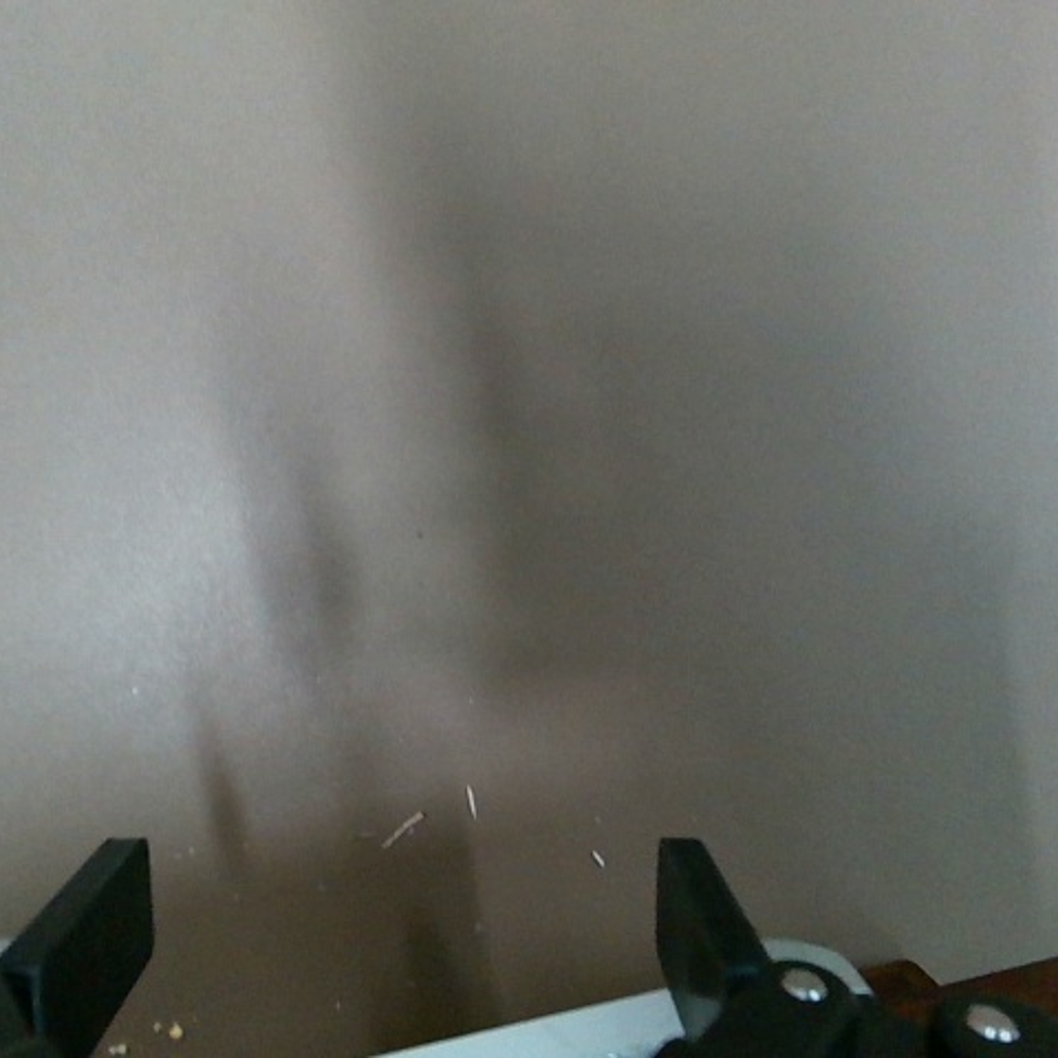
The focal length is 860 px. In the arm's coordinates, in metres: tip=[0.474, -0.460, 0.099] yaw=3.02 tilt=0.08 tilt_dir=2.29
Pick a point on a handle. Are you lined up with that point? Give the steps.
Handle: pixel (583, 1028)
Where the gripper would land: (404, 685)
Offset right in the picture ≈ 0.050 m
Offset up in the picture ≈ -0.097 m
Picture right, in the arm's axes = (cos(yaw), sin(yaw)) = (cos(3.02), sin(3.02)) = (-0.993, 0.121)
Picture up, in the arm's axes = (-sin(yaw), cos(yaw)) = (-0.121, -0.993)
Move = offset right × picture right + offset up × picture up = 0.050 × (-0.993, 0.121) + (-0.097) × (-0.121, -0.993) = (-0.038, 0.102) m
Goal = tip + move = (0.474, -0.460) + (-0.038, 0.102) = (0.436, -0.358) m
Distance to move = √((-0.038)² + 0.102²) = 0.109 m
Lined up (within 0.02 m)? 0.109 ≥ 0.02, so no
